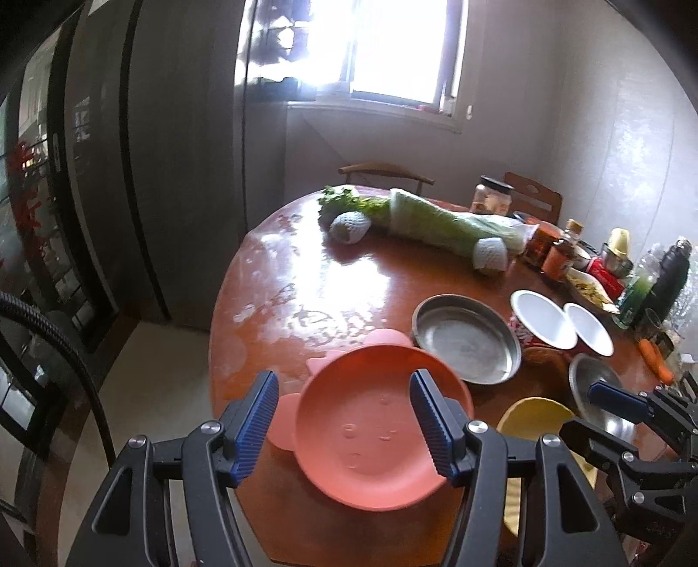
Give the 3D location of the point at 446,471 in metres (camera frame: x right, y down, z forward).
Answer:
(0.031, 0.052, 0.067)

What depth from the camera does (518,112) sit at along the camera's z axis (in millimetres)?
974

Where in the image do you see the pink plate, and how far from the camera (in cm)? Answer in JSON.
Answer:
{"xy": [375, 432], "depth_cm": 20.4}

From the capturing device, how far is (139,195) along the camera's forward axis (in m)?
0.729

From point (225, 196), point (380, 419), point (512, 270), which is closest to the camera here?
point (380, 419)

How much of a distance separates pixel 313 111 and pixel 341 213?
3.416 feet

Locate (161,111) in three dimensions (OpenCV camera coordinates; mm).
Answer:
(-602, -628, 540)

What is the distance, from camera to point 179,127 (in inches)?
23.15

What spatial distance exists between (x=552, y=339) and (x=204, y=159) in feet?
3.188

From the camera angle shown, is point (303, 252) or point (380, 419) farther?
point (303, 252)

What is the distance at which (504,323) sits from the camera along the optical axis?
30.2 centimetres

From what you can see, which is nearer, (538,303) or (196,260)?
(538,303)

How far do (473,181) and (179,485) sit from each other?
6.453 feet

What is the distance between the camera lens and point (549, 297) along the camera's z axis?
417 millimetres

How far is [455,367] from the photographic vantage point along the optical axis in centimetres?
27.0

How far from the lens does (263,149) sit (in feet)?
2.954

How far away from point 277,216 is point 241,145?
1.426ft

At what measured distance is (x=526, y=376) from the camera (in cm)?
26.8
